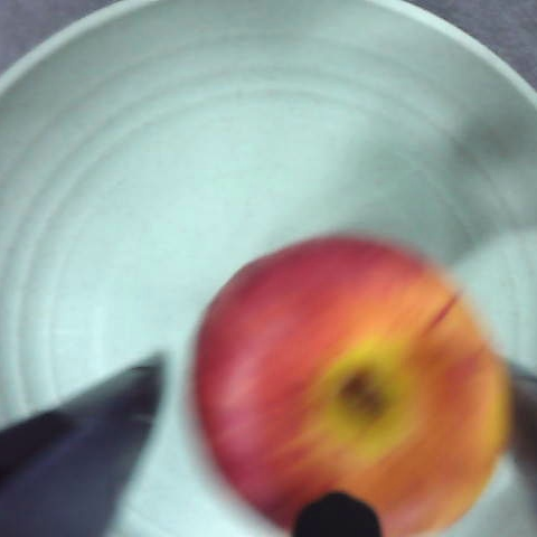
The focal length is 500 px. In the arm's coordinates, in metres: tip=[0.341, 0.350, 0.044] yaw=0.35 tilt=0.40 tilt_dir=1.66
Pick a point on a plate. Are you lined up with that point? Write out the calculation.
Plate: pixel (177, 139)
Spot straight below the gripper: (328, 364)
Error right in the image ≈ -0.045 m
Error up in the image ≈ 0.064 m
Image right, in the arm's axes = (cos(yaw), sin(yaw)) = (cos(0.35), sin(0.35)) = (0.939, 0.343)
Image up, in the arm's axes = (-sin(yaw), cos(yaw)) = (-0.343, 0.939)
Move = error right · image right + error up · image up = -0.045 · (0.939, 0.343) + 0.064 · (-0.343, 0.939) = (-0.064, 0.045) m
Goal = tip + move = (0.341, 0.350) + (-0.064, 0.045) = (0.277, 0.395) m
Length of the move = √((-0.064)² + 0.045²) = 0.078 m
Lined up (within 0.02 m)? 0.078 ≥ 0.02, so no
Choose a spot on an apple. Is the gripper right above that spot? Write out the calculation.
Apple: pixel (350, 377)
Spot straight below the gripper: (328, 364)
Error right in the image ≈ -0.001 m
Error up in the image ≈ 0.005 m, ignoring height (the point only appears below the landing spot because of the viewpoint)
Image right, in the arm's axes = (cos(yaw), sin(yaw)) = (cos(0.35), sin(0.35)) = (0.939, 0.343)
Image up, in the arm's axes = (-sin(yaw), cos(yaw)) = (-0.343, 0.939)
Move = error right · image right + error up · image up = -0.001 · (0.939, 0.343) + 0.005 · (-0.343, 0.939) = (-0.003, 0.004) m
Goal = tip + move = (0.341, 0.350) + (-0.003, 0.004) = (0.338, 0.354) m
Length of the move = √((-0.003)² + 0.004²) = 0.005 m
Lined up (within 0.02 m)? 0.005 < 0.02, so yes
